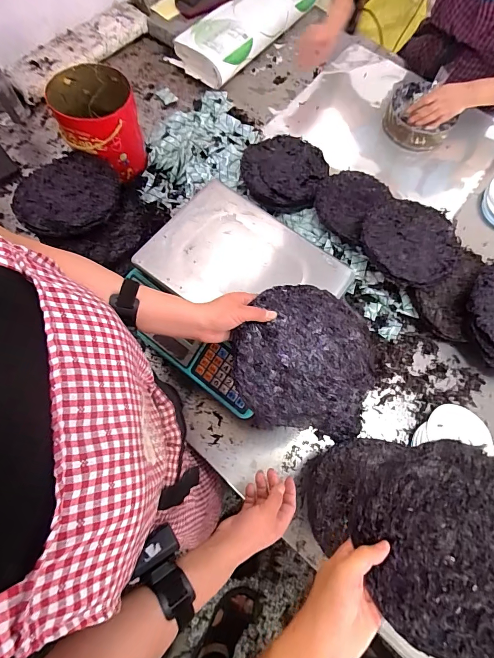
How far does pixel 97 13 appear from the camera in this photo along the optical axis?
98.1 cm

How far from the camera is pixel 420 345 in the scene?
0.77 meters

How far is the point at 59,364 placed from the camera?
0.24 meters

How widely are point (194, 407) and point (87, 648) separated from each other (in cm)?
39.5

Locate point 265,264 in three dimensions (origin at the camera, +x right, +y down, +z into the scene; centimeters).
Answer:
(3.3, -11.2, 63.3)

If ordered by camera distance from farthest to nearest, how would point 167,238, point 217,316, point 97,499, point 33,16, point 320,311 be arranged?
point 33,16 → point 167,238 → point 320,311 → point 217,316 → point 97,499

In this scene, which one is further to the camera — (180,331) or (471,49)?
(471,49)

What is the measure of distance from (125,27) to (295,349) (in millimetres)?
1054

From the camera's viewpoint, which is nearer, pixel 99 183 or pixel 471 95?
pixel 99 183

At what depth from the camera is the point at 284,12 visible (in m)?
1.03

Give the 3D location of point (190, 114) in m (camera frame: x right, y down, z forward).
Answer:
(-0.144, -0.546, 0.925)

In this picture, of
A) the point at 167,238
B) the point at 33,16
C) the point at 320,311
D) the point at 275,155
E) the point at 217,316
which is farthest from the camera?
the point at 33,16

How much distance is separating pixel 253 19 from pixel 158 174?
54.1 centimetres

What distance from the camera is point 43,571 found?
19.8 centimetres

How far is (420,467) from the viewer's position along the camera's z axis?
39.7 centimetres

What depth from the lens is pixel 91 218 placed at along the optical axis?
26.94 inches

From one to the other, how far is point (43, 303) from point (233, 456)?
0.52 m

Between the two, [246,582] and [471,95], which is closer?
[471,95]

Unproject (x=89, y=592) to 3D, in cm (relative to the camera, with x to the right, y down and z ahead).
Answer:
(-9.6, 16.1, 22.2)

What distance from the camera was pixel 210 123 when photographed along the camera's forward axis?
0.90 m

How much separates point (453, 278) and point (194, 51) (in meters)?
0.87

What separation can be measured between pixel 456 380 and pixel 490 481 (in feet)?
1.31

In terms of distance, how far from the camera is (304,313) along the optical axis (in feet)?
1.75
